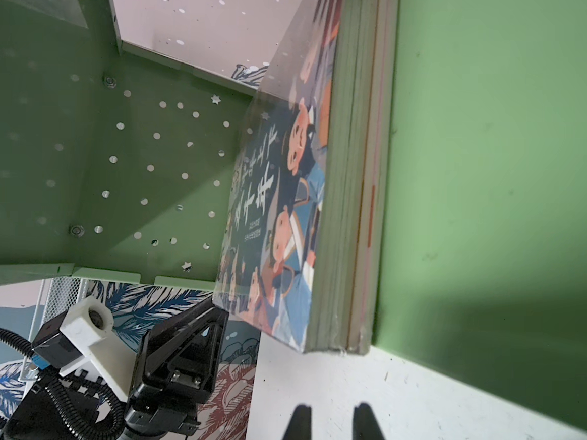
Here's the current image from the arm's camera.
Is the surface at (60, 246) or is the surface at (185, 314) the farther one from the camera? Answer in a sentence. The surface at (185, 314) sits farther back.
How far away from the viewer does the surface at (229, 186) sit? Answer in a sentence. I'd say 0.356 m.
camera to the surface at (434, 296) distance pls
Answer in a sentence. The camera is 0.094 m from the surface at (434, 296).
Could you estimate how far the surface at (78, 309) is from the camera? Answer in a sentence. I'd say 0.307 m.
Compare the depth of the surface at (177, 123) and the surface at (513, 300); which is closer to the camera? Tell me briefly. Should be the surface at (513, 300).
